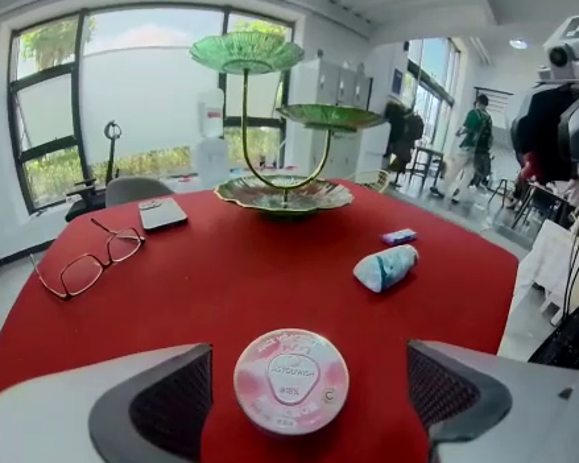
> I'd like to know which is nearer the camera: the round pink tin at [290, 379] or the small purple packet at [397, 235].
Closer: the round pink tin
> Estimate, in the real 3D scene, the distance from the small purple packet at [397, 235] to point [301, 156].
~258.3 cm
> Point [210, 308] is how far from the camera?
Maybe 17.8 cm.
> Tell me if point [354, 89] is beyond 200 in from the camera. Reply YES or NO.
NO
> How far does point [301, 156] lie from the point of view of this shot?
Roughly 266.4 cm.
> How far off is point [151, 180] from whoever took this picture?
About 72.3 cm from the camera.
